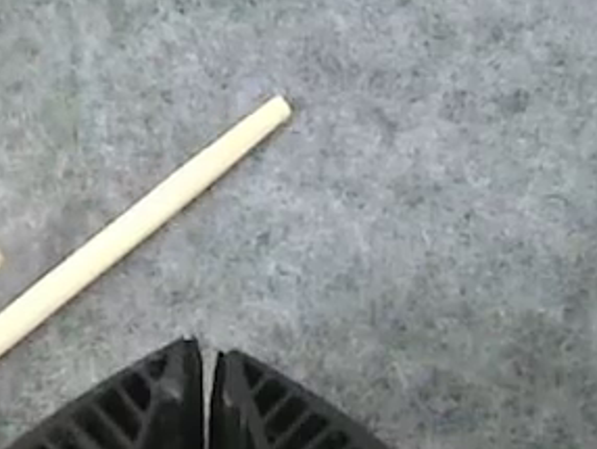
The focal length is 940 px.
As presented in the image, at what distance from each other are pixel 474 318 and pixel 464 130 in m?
0.034

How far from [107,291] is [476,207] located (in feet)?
0.215

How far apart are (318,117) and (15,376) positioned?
70 mm

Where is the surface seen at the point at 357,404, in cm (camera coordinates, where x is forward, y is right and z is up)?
(15.3, 1.0, -2.9)

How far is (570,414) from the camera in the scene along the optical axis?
0.149 meters

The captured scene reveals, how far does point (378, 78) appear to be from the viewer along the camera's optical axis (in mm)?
172

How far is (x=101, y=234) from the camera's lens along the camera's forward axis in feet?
0.541

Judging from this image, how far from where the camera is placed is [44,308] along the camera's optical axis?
0.161m

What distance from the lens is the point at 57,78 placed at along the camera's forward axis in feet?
0.589

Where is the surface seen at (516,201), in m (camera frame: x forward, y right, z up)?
(0.161, 0.037, 0.004)

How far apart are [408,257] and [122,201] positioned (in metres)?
0.052

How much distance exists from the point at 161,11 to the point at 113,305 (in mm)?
59

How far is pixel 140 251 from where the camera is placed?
16.6cm

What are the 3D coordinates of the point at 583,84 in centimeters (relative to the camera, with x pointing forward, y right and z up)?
(16.6, 5.0, 2.5)

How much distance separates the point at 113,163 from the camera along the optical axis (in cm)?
17.2

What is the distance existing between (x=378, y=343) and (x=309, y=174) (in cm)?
3.3

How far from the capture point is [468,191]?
163 millimetres

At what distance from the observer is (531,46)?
0.170 m
